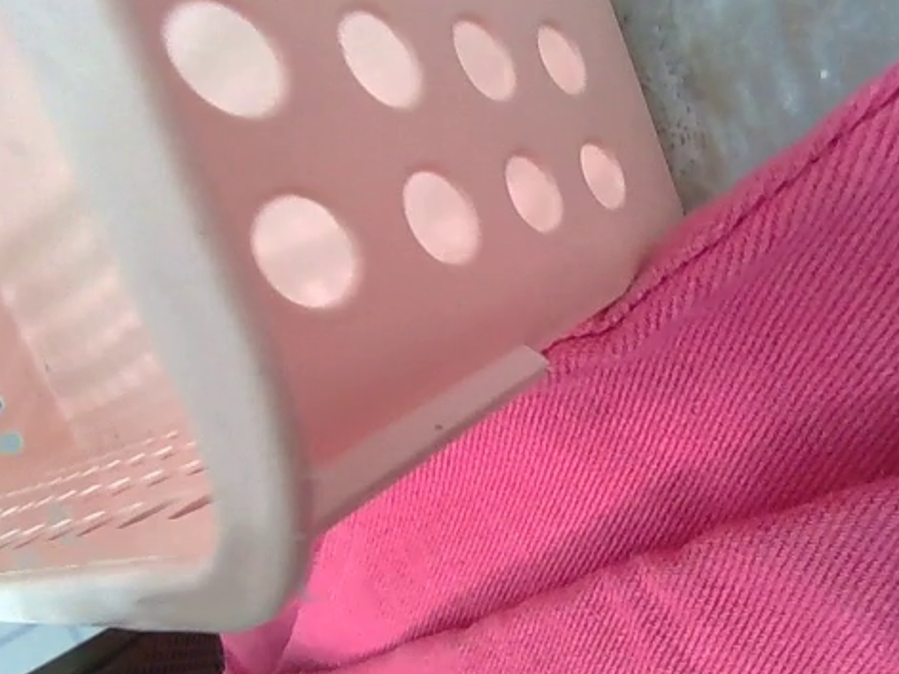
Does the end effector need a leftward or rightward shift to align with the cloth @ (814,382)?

right

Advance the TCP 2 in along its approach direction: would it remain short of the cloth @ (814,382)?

no

